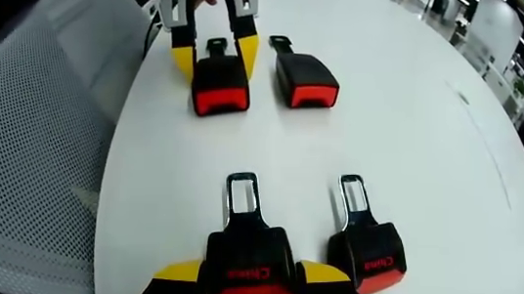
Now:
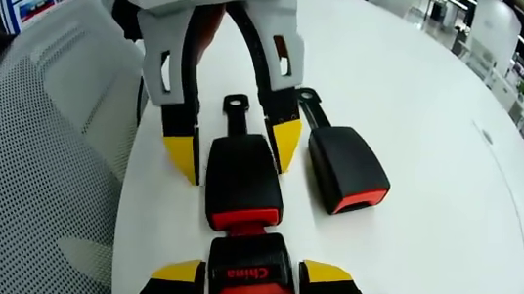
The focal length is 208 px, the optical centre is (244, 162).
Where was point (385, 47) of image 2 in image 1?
[366, 18]
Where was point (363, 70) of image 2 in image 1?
[337, 30]
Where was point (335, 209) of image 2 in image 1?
[293, 100]
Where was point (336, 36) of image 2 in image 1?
[319, 7]
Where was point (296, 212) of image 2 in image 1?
[263, 107]
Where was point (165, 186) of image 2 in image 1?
[161, 94]
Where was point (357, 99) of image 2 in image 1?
[326, 47]
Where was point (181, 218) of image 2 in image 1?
[171, 112]
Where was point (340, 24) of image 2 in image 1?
out of view
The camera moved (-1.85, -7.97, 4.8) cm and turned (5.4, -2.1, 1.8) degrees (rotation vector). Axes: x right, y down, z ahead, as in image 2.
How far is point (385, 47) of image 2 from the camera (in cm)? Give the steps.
Match in image 1: (366, 18)
Lens distortion: too large to triangulate
Depth by eye ≈ 38.3 cm
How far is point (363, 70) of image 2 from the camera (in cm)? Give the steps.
Match in image 1: (337, 30)
Lens distortion: too large to triangulate
Depth by eye ≈ 30.3 cm
